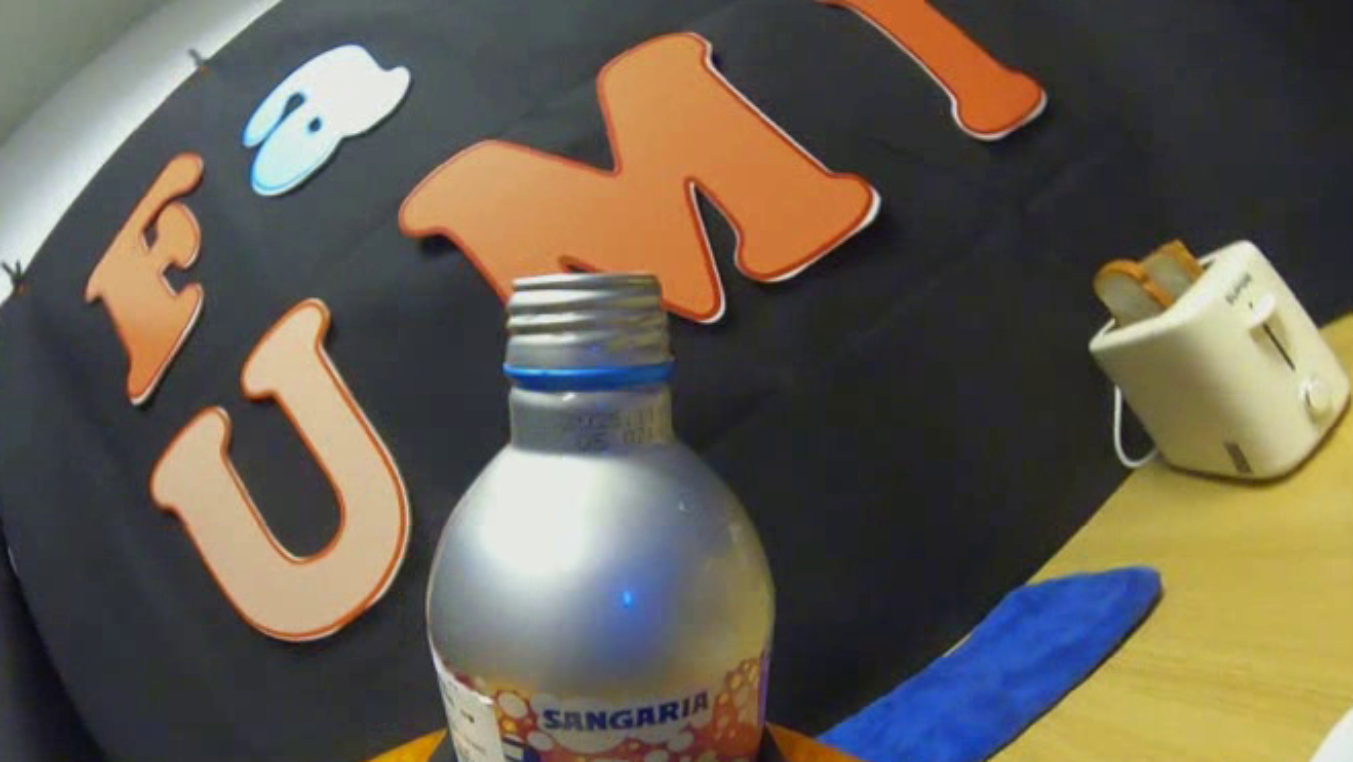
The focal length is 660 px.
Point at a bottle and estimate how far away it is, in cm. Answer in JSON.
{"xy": [600, 604], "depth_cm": 9.1}
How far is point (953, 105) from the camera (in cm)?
48.8
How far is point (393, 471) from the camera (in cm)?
55.0
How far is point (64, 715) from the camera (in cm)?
53.9
